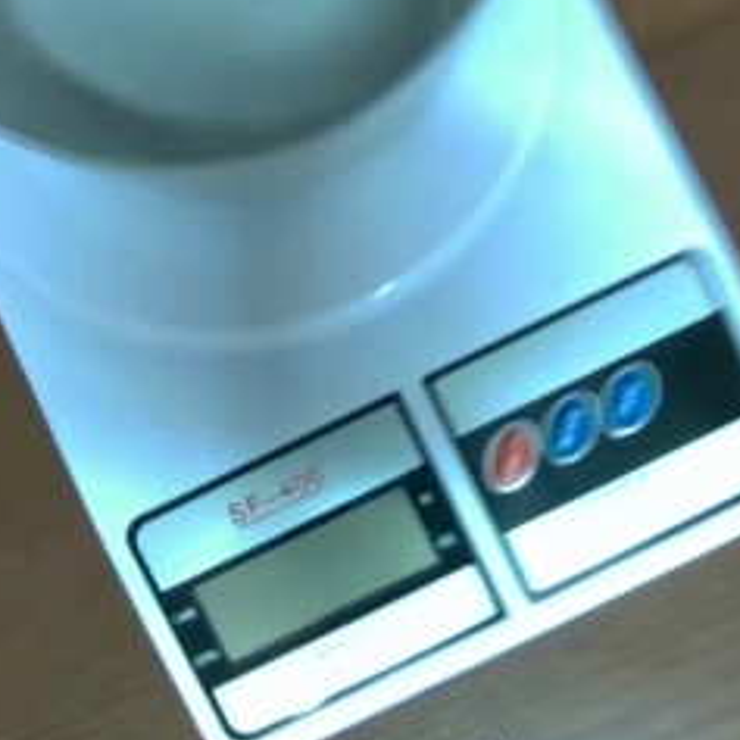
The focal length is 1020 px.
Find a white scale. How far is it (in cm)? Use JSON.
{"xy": [426, 410], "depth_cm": 22.4}
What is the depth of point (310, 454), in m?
0.22
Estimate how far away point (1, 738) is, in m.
0.24
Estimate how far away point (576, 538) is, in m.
0.23
